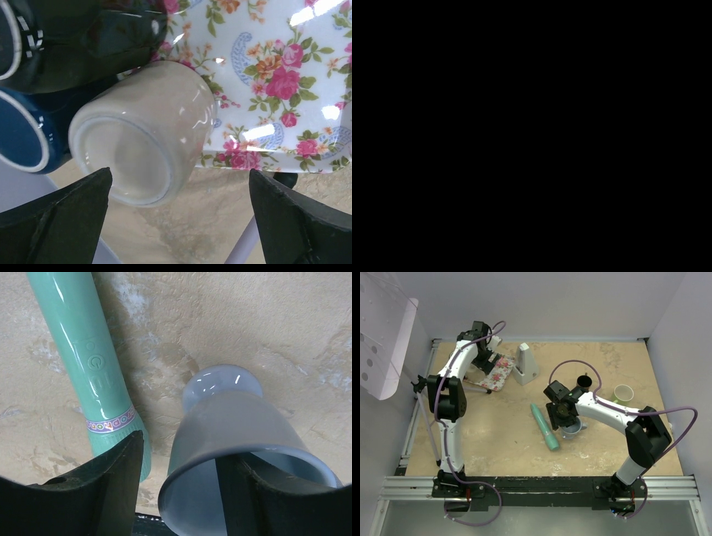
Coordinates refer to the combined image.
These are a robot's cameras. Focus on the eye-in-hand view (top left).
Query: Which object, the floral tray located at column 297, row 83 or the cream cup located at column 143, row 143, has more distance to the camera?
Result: the floral tray
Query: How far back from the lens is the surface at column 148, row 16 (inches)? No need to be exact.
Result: 6in
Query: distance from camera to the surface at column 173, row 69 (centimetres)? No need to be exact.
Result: 18cm
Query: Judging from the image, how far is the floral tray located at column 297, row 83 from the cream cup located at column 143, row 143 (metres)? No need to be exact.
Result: 0.12m
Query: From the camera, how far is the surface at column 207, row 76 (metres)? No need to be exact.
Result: 0.19m
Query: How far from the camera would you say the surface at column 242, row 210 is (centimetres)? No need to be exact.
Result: 26cm
